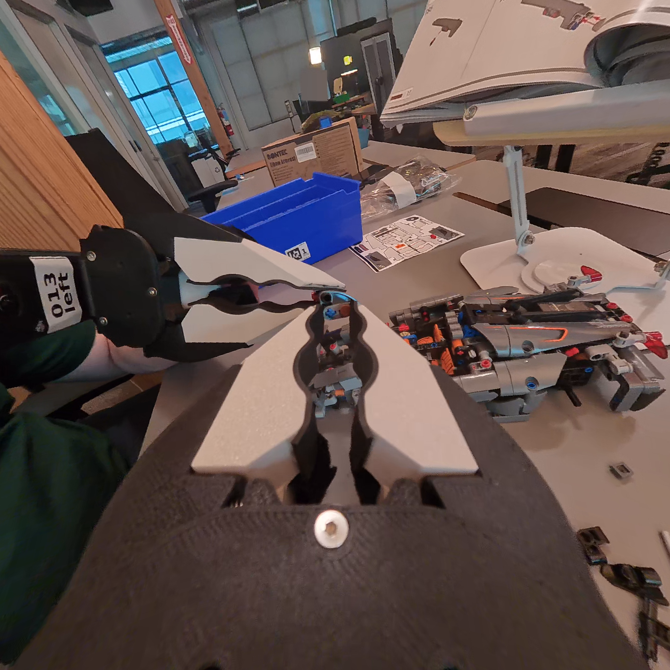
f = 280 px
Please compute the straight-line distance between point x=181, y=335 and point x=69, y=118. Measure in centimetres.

469.0 cm

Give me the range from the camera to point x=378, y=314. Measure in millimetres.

365 mm

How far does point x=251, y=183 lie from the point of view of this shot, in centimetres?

135.0 cm

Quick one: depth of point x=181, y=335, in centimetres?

17.9 cm

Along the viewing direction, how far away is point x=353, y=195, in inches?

18.6 in

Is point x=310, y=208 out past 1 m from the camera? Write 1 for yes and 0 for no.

0

